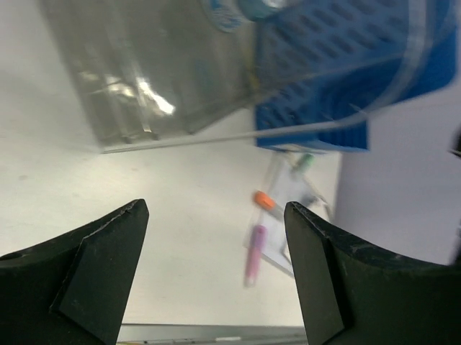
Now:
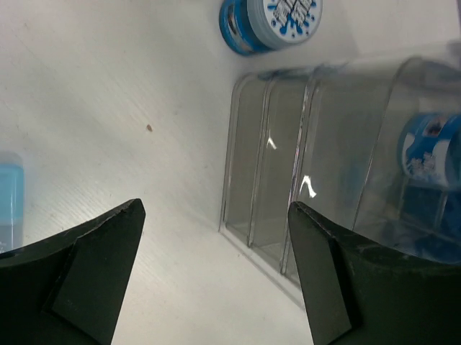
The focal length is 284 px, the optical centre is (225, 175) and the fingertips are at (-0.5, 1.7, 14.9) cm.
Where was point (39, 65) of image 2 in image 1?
out of view
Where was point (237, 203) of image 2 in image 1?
[104, 117]
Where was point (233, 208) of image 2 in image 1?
[103, 124]
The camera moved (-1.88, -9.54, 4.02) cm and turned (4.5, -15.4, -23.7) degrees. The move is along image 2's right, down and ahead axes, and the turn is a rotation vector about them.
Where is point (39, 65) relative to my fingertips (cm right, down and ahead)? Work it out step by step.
Match in image 1: out of view, so can't triangulate
Depth ≈ 21.5 cm
Right of the camera = (x - centre x) × depth / focal length = (39 - 225) × 21.5 / 284 = -14.1 cm
Down from the camera = (y - centre y) × depth / focal length = (65 - 175) × 21.5 / 284 = -8.3 cm
From the fingertips = (right, down, depth) - fingertips = (-14.1, -8.3, 21.5) - (-0.5, 1.7, 14.9) = (-13.6, -10.0, 6.6) cm
Would the fingertips close on that exact spot? no
